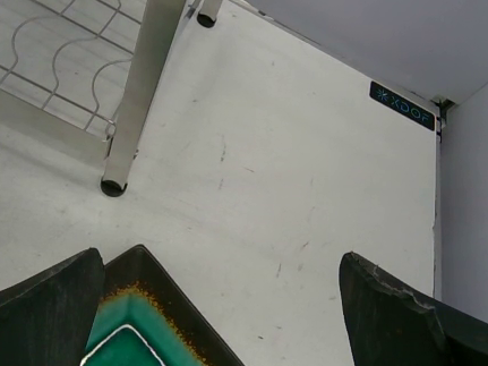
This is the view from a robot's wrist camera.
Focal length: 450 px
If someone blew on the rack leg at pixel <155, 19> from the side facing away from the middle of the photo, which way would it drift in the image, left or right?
right
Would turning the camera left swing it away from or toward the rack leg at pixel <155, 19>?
toward
